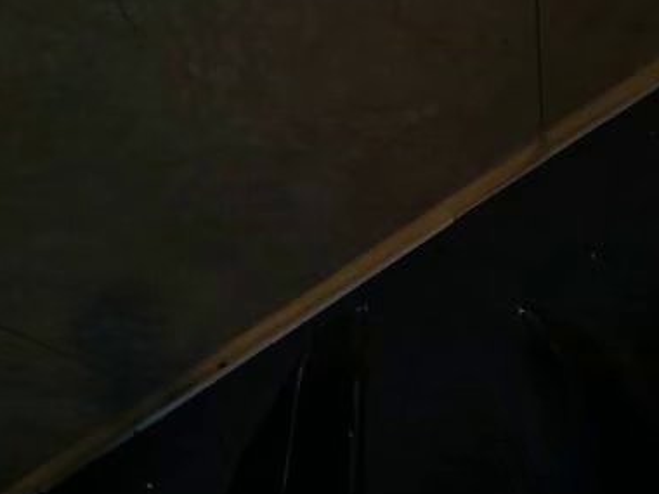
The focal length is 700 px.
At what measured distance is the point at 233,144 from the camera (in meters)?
0.548

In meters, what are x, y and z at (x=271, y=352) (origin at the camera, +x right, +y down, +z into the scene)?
(-0.062, 0.114, 0.780)

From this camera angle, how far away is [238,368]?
30.69 inches

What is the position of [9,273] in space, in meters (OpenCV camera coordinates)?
(-0.237, 0.019, 0.544)

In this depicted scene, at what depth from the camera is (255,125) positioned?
54.5 cm

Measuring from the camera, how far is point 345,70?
544mm

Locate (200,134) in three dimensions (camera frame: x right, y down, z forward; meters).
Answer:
(-0.094, -0.083, 0.523)

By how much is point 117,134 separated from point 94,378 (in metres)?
0.332

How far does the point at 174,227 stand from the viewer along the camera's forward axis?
0.592 meters

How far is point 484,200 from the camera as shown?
0.779 metres

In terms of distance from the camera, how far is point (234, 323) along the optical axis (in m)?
0.774

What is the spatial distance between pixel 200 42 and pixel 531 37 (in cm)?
31.1

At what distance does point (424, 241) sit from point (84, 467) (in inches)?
17.32

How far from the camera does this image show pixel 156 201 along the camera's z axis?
557 millimetres

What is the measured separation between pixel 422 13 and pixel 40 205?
0.311 meters

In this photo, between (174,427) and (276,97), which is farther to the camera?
(174,427)

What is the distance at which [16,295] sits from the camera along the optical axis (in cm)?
56.6

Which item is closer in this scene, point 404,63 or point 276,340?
point 404,63

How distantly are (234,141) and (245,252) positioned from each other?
0.155 meters
